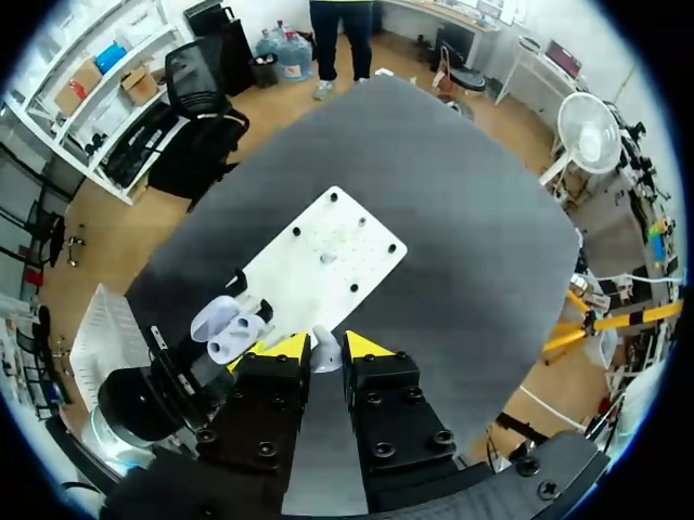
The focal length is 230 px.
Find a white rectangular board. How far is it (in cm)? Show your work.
Location: (309, 291)
Endpoints: (277, 237), (351, 311)
Size in pixels = √((351 − 277)² + (311 − 237)²) = 105 px
Real size ≈ 15.9 cm
Distance from the camera = focal length × real size / size in pixels = 230 × 15.9 / 105 = 34.8 cm
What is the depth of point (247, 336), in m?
0.15
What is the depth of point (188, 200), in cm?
130.0
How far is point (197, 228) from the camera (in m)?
0.38
